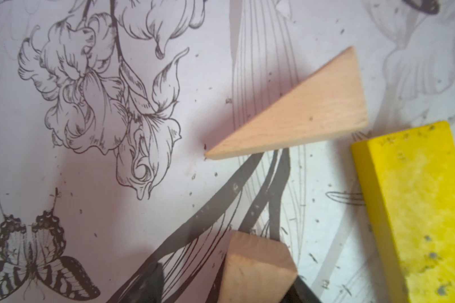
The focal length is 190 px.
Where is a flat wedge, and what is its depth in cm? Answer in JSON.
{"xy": [304, 115], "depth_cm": 6.9}
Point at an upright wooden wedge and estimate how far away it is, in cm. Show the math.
Pixel: (252, 279)
Endpoints: (221, 284), (282, 297)
Size in pixels = sqrt((282 - 221)**2 + (297 - 284)**2) = 62 px
Actual size ~ 2.4 cm
Depth = focal length * actual size / size in pixels = 190 * 2.4 / 62 = 7.4 cm
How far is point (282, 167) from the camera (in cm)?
9.8
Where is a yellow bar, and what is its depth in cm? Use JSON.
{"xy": [429, 235], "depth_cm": 7.5}
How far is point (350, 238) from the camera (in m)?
0.092
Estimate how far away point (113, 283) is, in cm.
11.3
